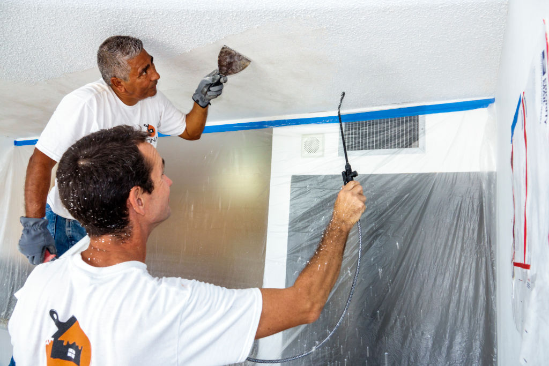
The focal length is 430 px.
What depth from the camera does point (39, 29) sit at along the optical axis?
1.64 metres

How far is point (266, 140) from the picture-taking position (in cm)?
237

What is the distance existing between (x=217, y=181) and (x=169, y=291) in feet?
4.85

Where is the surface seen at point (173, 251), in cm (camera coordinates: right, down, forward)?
(-57, 39, 242)

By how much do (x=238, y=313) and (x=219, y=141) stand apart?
1.63m

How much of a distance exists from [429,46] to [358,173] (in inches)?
27.4

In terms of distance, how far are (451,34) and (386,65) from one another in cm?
31

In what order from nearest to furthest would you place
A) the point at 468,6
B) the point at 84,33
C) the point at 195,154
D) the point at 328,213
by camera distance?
the point at 468,6, the point at 84,33, the point at 328,213, the point at 195,154

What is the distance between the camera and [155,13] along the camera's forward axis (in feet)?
4.86

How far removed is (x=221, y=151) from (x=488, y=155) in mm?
1383

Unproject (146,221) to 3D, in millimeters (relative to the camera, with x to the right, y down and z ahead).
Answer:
(-337, 102, 1123)

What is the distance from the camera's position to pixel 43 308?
981 millimetres

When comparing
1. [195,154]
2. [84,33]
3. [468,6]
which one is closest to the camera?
[468,6]

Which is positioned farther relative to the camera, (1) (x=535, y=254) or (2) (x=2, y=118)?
(2) (x=2, y=118)

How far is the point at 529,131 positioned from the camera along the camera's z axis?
851mm

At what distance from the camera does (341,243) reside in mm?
1140

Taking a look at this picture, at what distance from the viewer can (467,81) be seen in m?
1.77

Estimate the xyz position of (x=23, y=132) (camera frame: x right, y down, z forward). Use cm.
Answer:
(-185, -38, 314)

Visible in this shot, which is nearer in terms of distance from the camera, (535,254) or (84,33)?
(535,254)

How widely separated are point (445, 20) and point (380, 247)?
0.97 meters

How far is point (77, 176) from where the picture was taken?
102 centimetres

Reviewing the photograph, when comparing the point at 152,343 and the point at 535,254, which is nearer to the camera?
the point at 535,254

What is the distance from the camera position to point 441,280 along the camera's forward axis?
175cm
